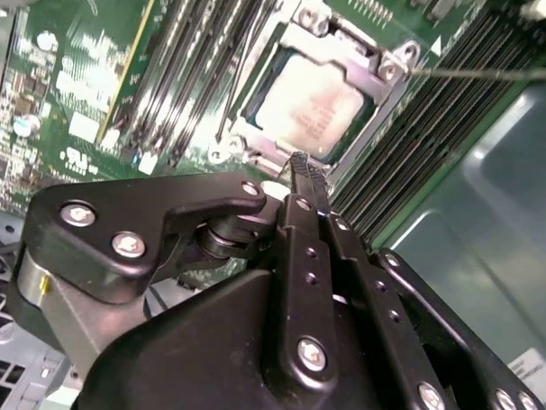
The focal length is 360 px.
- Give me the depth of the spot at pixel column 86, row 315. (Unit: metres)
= 0.064
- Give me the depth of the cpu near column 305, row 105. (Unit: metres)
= 0.175
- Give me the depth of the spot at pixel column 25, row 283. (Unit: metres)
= 0.072
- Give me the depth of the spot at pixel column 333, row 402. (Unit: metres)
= 0.063
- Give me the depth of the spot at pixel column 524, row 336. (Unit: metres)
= 0.132
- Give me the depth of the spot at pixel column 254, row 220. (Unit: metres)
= 0.110
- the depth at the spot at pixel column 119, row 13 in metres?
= 0.158
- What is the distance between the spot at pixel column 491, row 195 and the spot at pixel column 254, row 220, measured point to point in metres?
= 0.130
